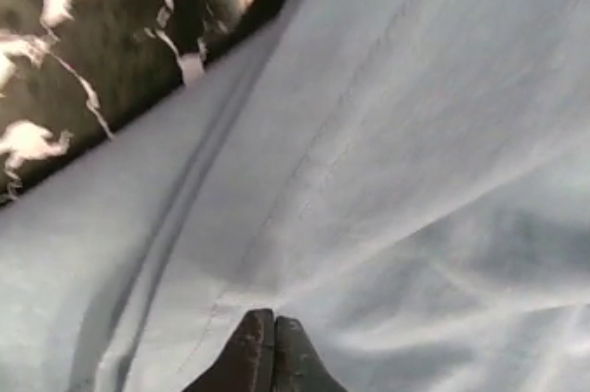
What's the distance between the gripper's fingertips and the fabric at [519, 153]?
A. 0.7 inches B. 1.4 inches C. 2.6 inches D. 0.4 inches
C.
